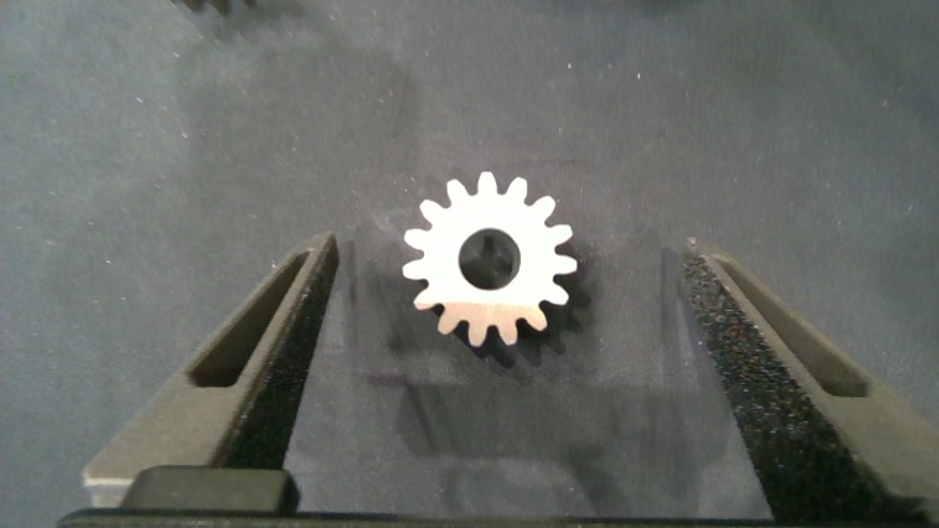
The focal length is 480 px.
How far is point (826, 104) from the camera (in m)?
0.143
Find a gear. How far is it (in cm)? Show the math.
Location: (490, 211)
Edges: (485, 172), (491, 324)
Apparent size = sqrt((491 - 485)^2 + (324 - 172)^2) = 152 px
Physical size ≈ 3.7 cm
Depth = focal length * physical size / apparent size = 480 * 3.7 / 152 = 11.7 cm
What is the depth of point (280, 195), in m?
0.139
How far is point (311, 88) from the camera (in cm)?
14.0
